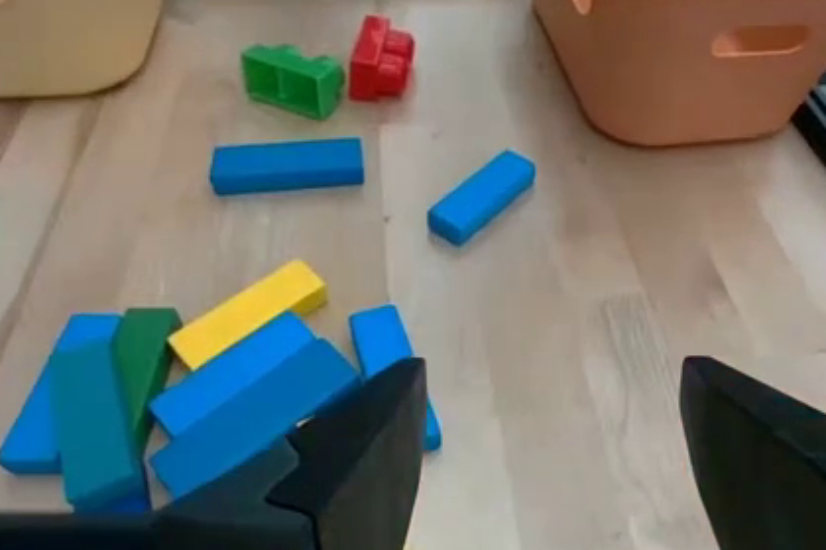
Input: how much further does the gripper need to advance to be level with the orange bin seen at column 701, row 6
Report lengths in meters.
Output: Something like 0.271 meters.
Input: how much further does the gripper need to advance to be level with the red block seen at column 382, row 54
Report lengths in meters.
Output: Something like 0.375 meters.
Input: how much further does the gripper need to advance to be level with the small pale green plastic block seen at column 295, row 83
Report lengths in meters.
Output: Something like 0.346 meters.
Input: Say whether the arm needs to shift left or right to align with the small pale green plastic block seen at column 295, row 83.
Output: For the small pale green plastic block seen at column 295, row 83, it's left.
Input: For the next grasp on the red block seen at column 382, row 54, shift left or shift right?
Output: My answer: left.
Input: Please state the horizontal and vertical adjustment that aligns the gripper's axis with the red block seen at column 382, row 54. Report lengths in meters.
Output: To line the gripper up with the red block seen at column 382, row 54 in its own frame, it should move 0.090 meters to the left and 0.042 meters up.
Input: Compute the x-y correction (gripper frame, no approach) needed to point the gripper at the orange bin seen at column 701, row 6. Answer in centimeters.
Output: In gripper coordinates, pointing the fingers straight at the orange bin seen at column 701, row 6 calls for a shift of 9.9 centimeters to the right and 6.9 centimeters up.
